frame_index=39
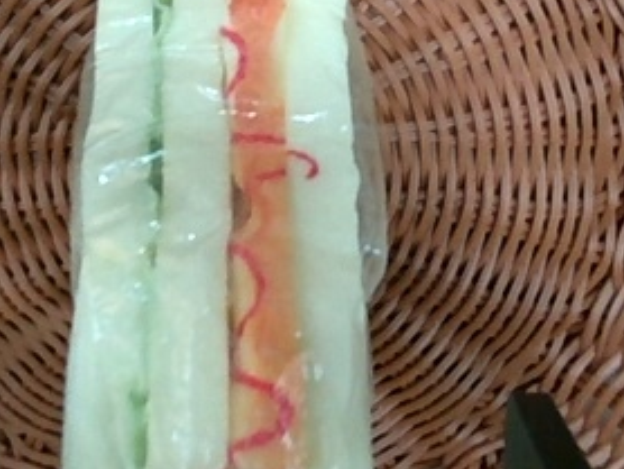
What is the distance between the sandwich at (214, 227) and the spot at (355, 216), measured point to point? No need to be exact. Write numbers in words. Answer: One inch.
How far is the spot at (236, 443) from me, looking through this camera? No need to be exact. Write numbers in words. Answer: Five inches.
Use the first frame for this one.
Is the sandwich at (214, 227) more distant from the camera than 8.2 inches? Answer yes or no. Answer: No.
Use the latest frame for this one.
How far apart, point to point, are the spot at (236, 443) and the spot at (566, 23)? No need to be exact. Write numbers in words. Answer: Six inches.
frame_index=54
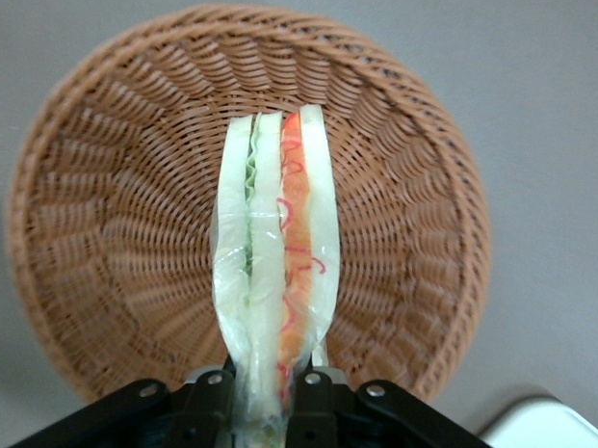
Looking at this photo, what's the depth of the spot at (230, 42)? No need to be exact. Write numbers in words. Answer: Eight inches.
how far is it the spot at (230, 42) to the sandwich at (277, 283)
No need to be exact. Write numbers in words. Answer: Six inches.
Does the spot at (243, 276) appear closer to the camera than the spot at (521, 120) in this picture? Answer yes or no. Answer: Yes.
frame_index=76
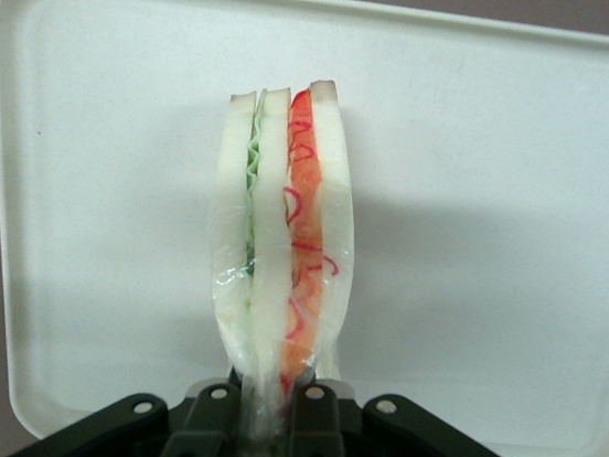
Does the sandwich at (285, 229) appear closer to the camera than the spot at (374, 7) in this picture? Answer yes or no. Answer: Yes.
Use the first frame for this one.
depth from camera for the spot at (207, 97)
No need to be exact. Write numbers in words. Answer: Six inches.
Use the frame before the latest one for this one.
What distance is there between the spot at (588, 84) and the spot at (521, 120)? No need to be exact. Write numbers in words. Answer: Two inches.
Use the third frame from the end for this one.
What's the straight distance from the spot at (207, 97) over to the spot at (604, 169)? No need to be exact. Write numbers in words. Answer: Five inches.
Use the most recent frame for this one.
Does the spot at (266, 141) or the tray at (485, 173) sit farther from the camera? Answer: The tray at (485, 173).
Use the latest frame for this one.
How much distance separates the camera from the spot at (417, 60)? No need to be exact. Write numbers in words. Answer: Nine inches.
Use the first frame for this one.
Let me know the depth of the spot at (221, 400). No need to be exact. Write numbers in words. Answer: Five inches.
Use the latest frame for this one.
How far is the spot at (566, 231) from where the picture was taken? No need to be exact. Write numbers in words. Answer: Ten inches.
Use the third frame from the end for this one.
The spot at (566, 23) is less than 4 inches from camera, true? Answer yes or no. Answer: No.
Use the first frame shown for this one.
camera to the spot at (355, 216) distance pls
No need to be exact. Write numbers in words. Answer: Six inches.
